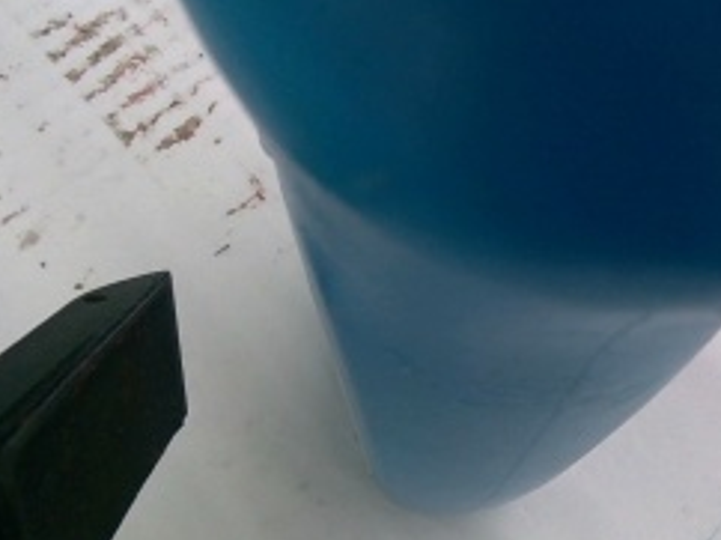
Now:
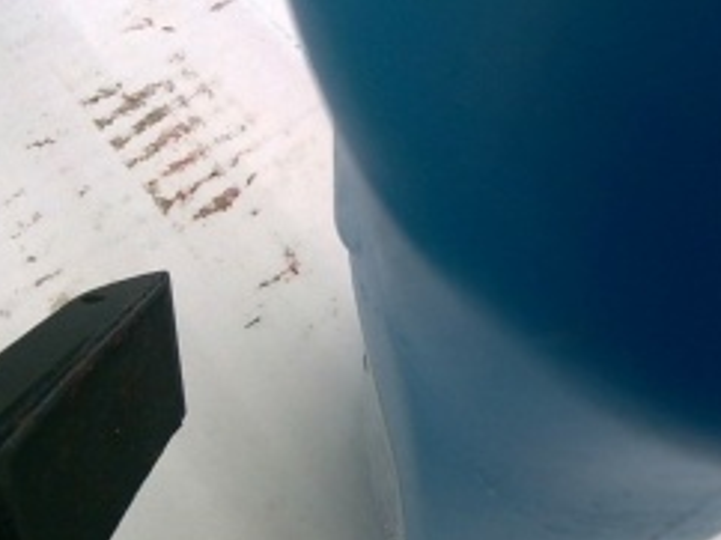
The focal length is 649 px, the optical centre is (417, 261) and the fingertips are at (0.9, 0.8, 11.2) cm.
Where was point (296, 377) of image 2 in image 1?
[268, 300]
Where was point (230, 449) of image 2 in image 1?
[207, 370]
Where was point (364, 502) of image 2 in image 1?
[338, 413]
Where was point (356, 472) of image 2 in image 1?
[328, 387]
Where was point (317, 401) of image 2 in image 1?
[289, 322]
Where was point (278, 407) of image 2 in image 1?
[252, 329]
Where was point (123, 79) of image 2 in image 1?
[74, 8]
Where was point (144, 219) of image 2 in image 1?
[107, 152]
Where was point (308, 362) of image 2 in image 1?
[279, 286]
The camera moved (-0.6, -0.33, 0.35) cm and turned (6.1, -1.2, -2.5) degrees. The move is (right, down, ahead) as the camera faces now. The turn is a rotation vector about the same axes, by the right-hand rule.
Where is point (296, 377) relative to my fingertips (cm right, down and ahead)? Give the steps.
Same point in image 1: (268, 300)
Lens distortion: small
With the camera's turn undone = (268, 300) rotated by (-6.1, 1.2, 2.5) degrees = (278, 363)
Parallax in x = 278 − 296 = -18 px
Pixels from centre = 278 − 417 = -139 px
Depth = (focal length × move right − pixels from centre × move ahead) / parallax = (649 × (-0.6) − (-139) × 0.35) / (-18) = (-389.4 − (-48.65)) / (-18) = -340.75 / (-18) = 18.9 cm
Right of the camera = (x − centre x) × depth / focal length = (296 − 417) × 18.9 / 649 = -3.5 cm
Down from the camera = (y − centre y) × depth / focal length = (377 − 261) × 18.9 / 649 = 3.4 cm
Offset = (right, down, depth) − fingertips = (-3.5, 3.4, 18.9) − (0.9, 0.8, 11.2) = (-4.4, 2.6, 7.7) cm
Between the fingers? no
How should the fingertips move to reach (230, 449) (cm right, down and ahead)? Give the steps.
Same point in image 1: (207, 370)
Lens distortion: small
With the camera's turn undone = (207, 370) rotated by (-6.1, 1.2, 2.5) degrees = (211, 432)
Parallax in x = 211 − 230 = -19 px
Pixels from centre = 211 − 417 = -206 px
Depth = (focal length × move right − pixels from centre × move ahead) / parallax = (649 × (-0.6) − (-206) × 0.35) / (-19) = (-389.4 − (-72.1)) / (-19) = -317.3 / (-19) = 16.7 cm
Right of the camera = (x − centre x) × depth / focal length = (230 − 417) × 16.7 / 649 = -4.8 cm
Down from the camera = (y − centre y) × depth / focal length = (449 − 261) × 16.7 / 649 = 4.8 cm
Offset = (right, down, depth) − fingertips = (-4.8, 4.8, 16.7) − (0.9, 0.8, 11.2) = (-5.7, 4.0, 5.5) cm
Between the fingers? no
